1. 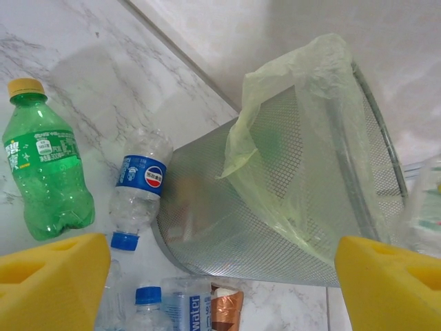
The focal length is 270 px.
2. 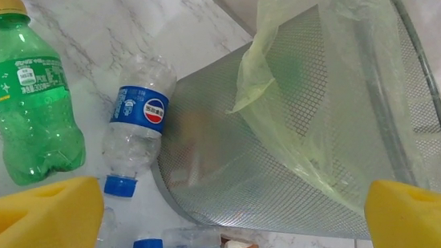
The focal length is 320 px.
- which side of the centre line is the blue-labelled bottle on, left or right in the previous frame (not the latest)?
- Left
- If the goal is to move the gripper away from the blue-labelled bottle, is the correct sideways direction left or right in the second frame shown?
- Right
